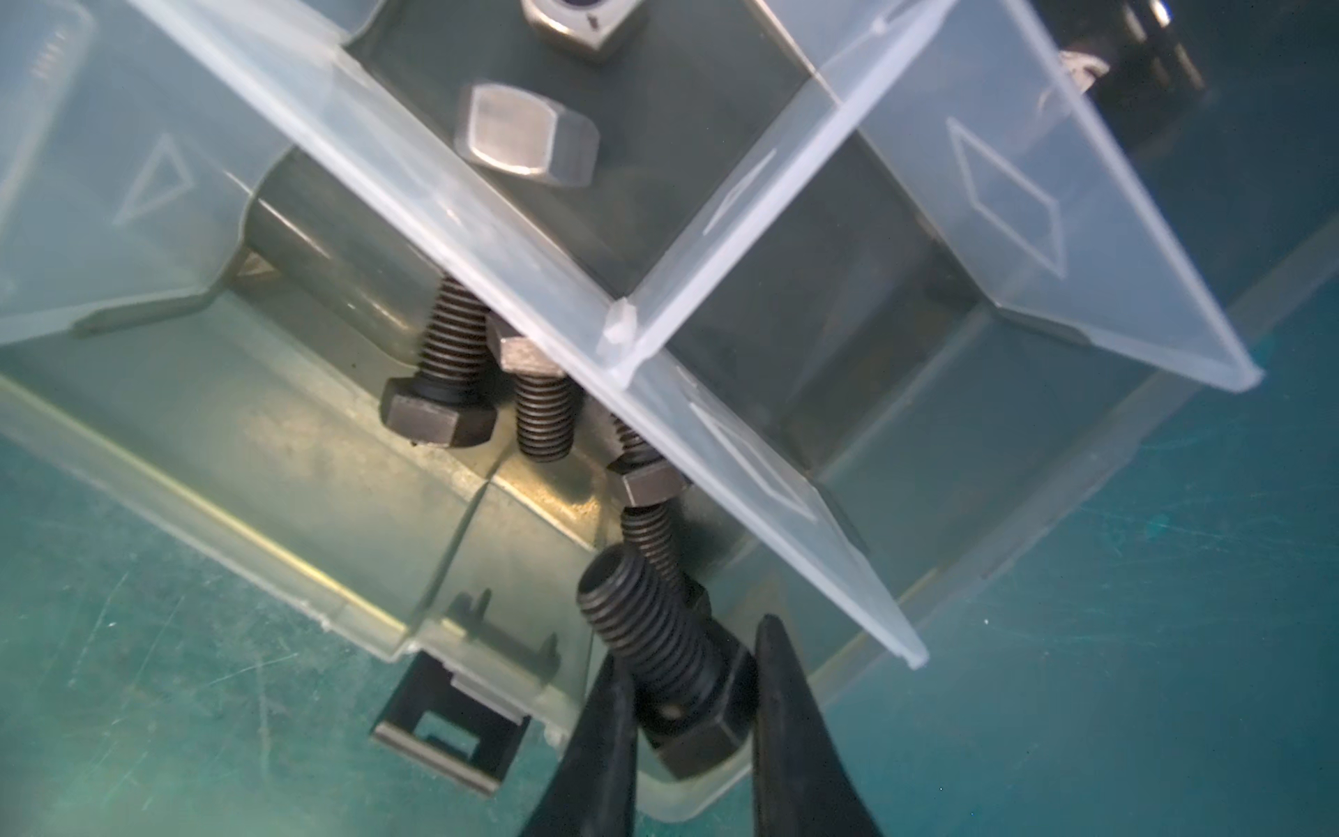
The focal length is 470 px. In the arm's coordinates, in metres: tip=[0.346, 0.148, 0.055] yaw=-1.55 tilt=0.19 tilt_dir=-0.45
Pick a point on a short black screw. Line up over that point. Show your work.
Short black screw: pixel (653, 630)
Where the gripper would land: (657, 544)
Gap right in the image ~ -0.003 m
Gap up in the image ~ 0.026 m (as if seen from straight overhead; perspective puts the point's pixel below the landing spot)
Image right, in the arm's axes = (cos(yaw), sin(yaw)) = (cos(-1.55), sin(-1.55)) = (0.021, -1.000)
Image up, in the arm's axes = (-sin(yaw), cos(yaw)) = (1.000, 0.021)
Move = gap right * image right + gap up * image up = -0.003 * (0.021, -1.000) + 0.026 * (1.000, 0.021) = (0.026, 0.004) m
Target = tip + move = (0.346, 0.148) + (0.026, 0.004) = (0.372, 0.152) m
Length of the move = sqrt(0.026**2 + 0.004**2) = 0.026 m
Lined up already (within 0.02 m)? 0.026 >= 0.02, so no
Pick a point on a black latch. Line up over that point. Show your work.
Black latch: pixel (448, 731)
Where the gripper would land: (657, 544)
Gap right in the image ~ -0.042 m
Gap up in the image ~ -0.005 m
Image right, in the arm's axes = (cos(yaw), sin(yaw)) = (cos(-1.55), sin(-1.55)) = (0.021, -1.000)
Image up, in the arm's axes = (-sin(yaw), cos(yaw)) = (1.000, 0.021)
Move = gap right * image right + gap up * image up = -0.042 * (0.021, -1.000) + (-0.005) * (1.000, 0.021) = (-0.006, 0.042) m
Target = tip + move = (0.346, 0.148) + (-0.006, 0.042) = (0.340, 0.190) m
Length of the move = sqrt((-0.006)**2 + 0.042**2) = 0.042 m
Lined up already (within 0.02 m)? 0.042 >= 0.02, so no
